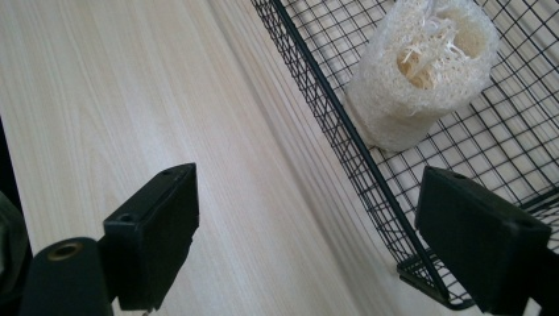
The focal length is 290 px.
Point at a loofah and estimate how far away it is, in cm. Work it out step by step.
Location: (427, 59)
Edges: (381, 23), (451, 111)
Apparent size = sqrt((451 - 381)^2 + (111 - 23)^2) = 112 px
Physical size: about 5.5 cm
Depth = focal length * physical size / apparent size = 290 * 5.5 / 112 = 14.2 cm
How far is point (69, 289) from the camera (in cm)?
5.0
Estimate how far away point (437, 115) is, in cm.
14.4
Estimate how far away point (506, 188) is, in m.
0.20
